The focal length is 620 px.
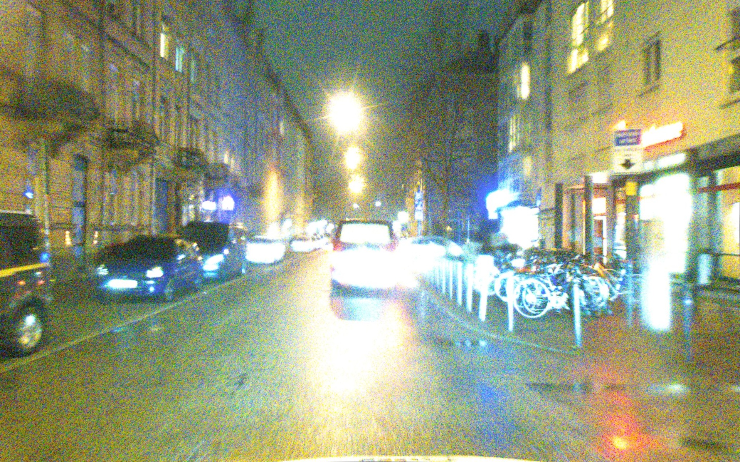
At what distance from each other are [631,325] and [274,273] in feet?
76.9

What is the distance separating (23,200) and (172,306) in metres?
6.27

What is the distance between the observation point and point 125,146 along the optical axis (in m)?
22.1

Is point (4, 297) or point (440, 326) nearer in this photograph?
point (4, 297)

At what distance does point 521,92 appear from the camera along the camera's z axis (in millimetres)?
39592

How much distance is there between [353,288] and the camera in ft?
53.3

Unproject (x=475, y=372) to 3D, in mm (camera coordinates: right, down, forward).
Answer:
(1141, 1593, 7176)

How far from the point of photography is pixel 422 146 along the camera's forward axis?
31950 mm

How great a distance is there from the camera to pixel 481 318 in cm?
1171

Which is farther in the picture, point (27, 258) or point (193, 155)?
point (193, 155)

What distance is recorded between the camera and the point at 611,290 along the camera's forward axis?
1226 centimetres

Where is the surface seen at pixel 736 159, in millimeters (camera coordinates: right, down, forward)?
(8685, -1554, 14989)

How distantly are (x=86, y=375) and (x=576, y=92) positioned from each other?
18.8m

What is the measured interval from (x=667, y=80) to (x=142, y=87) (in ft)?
65.7

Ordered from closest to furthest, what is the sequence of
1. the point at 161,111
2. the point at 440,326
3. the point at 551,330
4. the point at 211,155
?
the point at 551,330 < the point at 440,326 < the point at 161,111 < the point at 211,155

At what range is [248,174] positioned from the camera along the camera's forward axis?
1740 inches

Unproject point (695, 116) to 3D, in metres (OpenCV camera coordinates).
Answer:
(7.05, -2.32, 13.72)

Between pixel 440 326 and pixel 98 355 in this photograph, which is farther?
pixel 440 326

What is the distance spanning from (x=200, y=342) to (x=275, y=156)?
58.2 m

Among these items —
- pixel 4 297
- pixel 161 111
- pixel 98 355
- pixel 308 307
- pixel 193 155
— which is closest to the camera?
pixel 4 297

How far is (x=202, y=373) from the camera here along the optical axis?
7.13 meters

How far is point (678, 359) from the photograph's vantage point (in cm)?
792

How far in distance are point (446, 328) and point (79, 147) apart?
1451 cm
